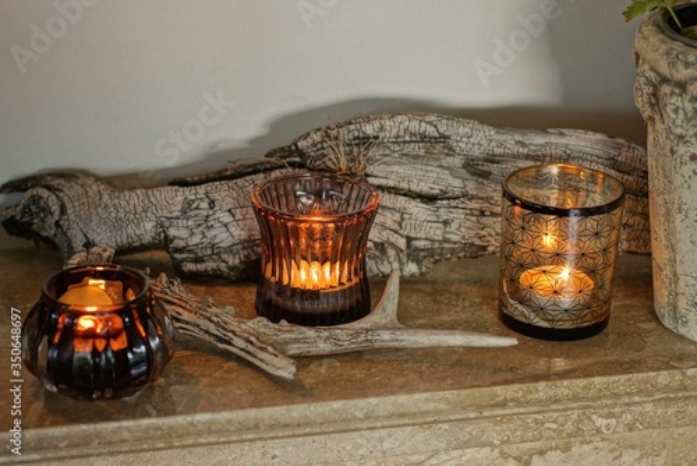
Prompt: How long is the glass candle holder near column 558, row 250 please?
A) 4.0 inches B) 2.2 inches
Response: A

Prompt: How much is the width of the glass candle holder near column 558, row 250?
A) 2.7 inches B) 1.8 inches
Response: A

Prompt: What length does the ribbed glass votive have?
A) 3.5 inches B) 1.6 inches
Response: A

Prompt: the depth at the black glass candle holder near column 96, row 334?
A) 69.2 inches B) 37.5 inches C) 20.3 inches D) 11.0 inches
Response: B

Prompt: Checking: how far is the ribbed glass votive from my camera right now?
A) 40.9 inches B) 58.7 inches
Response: A

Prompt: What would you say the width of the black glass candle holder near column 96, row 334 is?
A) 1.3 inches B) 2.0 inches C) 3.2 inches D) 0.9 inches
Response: C

